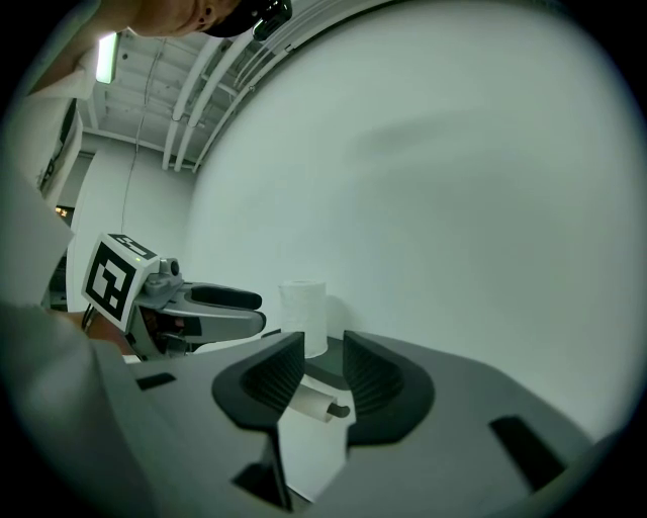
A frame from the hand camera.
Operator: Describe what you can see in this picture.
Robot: Beyond the open black-tipped jaws are a white paper roll standing upright and a pale tube lying down near a plain white wall, with a second gripper carrying a black-and-white marker on the left and part of a person's face above.
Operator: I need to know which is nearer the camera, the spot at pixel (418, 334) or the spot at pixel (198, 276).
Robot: The spot at pixel (418, 334).
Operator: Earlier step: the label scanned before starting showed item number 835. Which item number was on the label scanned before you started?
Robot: Item number 835.
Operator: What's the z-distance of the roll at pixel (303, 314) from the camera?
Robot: Approximately 19.1 cm.
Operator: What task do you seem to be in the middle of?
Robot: You seem to be handling paper rolls, perhaps swapping an empty one for a full one.
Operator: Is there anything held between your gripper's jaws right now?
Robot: No, your jaws are open and don't appear to be holding anything.
